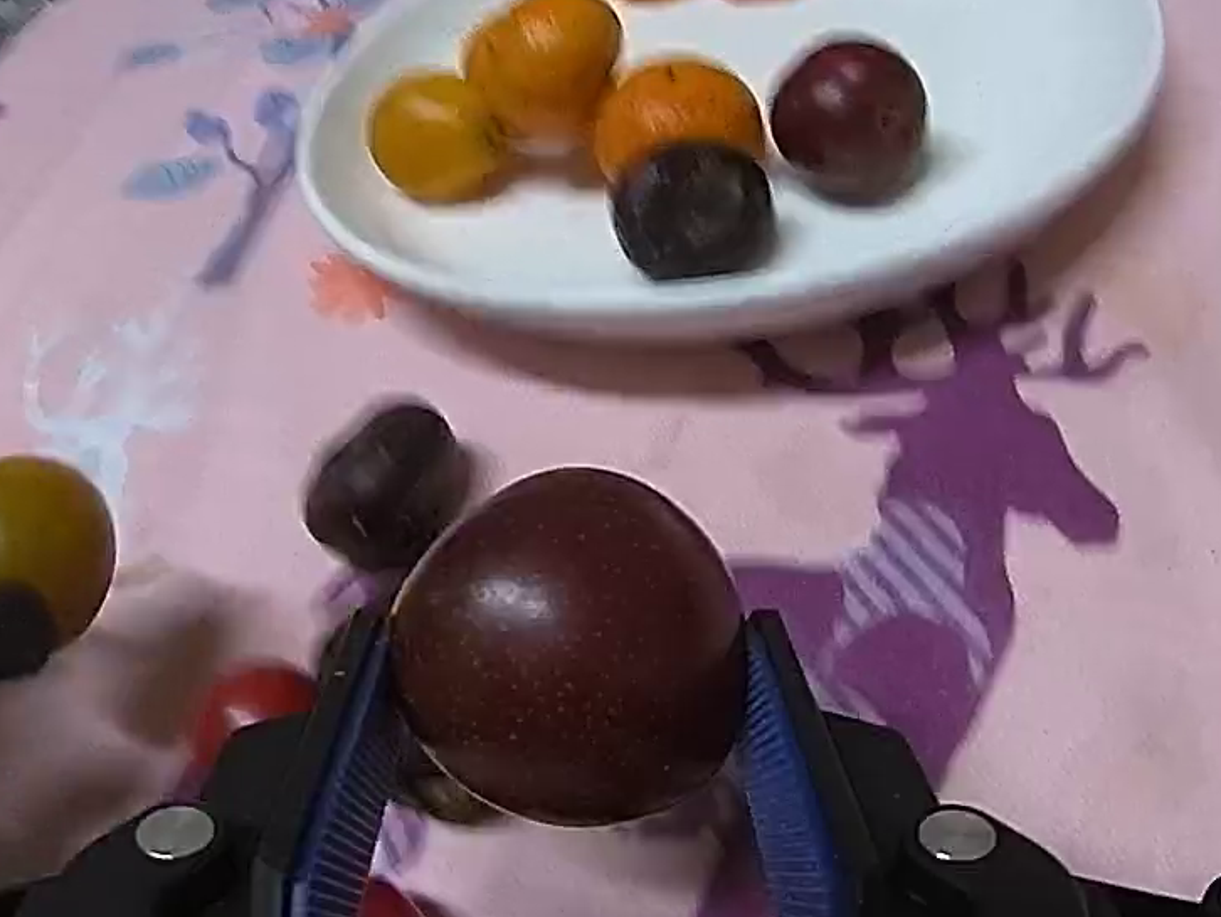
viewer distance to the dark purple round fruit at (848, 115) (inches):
9
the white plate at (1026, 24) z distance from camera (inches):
11
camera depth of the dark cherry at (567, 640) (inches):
4
